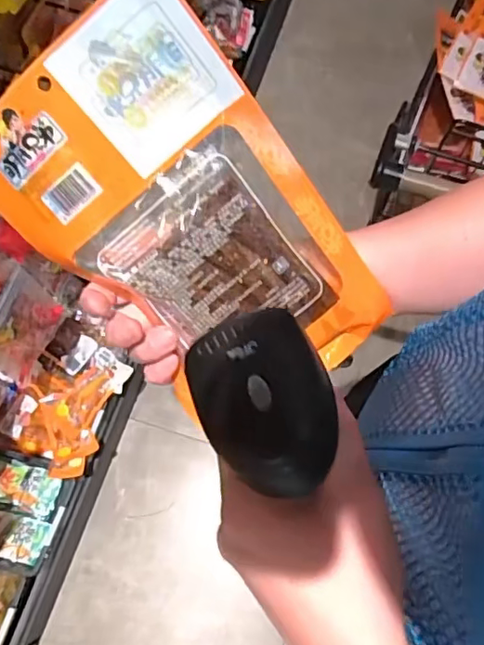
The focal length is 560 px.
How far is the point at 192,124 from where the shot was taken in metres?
0.33

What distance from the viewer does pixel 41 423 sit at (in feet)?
4.04

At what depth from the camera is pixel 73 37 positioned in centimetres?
30.8

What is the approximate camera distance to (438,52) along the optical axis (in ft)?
2.68

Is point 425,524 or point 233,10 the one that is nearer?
point 425,524

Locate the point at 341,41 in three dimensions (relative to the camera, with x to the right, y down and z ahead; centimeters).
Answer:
(33.1, -90.1, 184.5)

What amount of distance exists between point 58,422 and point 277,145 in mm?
1014

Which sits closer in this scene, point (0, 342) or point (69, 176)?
point (69, 176)

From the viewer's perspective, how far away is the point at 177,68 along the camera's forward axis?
0.32m

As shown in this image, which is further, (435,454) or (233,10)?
(233,10)

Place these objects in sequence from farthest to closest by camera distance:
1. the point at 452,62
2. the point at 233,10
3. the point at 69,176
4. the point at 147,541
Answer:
1. the point at 233,10
2. the point at 147,541
3. the point at 452,62
4. the point at 69,176

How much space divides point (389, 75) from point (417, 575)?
1895 millimetres

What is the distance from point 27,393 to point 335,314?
0.98 metres

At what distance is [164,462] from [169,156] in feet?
3.96

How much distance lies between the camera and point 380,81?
6.145 ft

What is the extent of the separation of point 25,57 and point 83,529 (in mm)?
961

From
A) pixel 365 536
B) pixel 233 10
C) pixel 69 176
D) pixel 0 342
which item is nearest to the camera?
pixel 365 536

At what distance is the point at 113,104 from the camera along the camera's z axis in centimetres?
32.5

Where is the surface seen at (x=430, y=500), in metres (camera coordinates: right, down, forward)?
(0.107, 0.101, 0.302)

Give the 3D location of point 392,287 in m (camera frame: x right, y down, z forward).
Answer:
(0.108, -0.023, 0.391)

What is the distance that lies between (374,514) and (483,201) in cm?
23.4

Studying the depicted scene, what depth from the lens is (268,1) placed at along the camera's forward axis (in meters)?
1.60

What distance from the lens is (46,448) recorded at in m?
1.25
